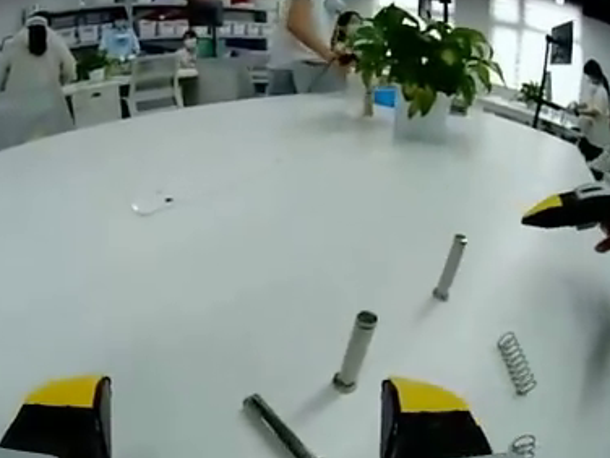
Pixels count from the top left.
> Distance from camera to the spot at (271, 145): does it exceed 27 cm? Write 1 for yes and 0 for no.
1
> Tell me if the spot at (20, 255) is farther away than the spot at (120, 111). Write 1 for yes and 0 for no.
0
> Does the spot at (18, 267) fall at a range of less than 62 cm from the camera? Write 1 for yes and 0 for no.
1
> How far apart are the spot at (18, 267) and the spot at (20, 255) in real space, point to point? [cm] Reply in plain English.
Straight-line distance, the spot at (18, 267) to the spot at (20, 255): 2 cm.
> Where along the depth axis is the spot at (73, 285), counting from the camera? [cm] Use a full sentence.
The spot at (73, 285) sits 24 cm from the camera.
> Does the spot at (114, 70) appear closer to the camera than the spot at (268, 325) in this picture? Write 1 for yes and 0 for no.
0
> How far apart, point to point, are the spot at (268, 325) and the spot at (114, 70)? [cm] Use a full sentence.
Between the spot at (268, 325) and the spot at (114, 70), the distance is 345 cm.
